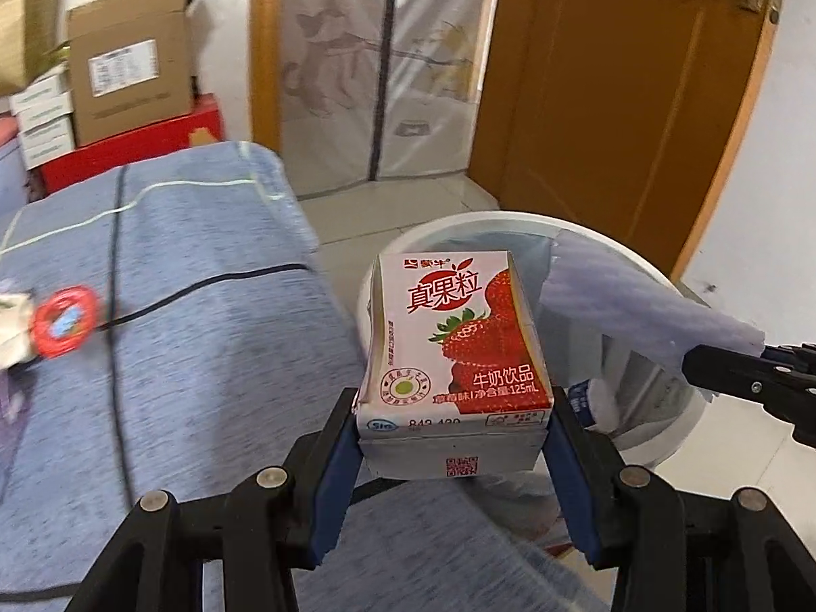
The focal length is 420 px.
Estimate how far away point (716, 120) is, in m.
0.562
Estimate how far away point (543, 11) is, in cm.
101.3
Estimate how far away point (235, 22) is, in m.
0.675
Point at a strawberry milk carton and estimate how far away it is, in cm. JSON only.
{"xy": [453, 395], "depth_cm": 10.2}
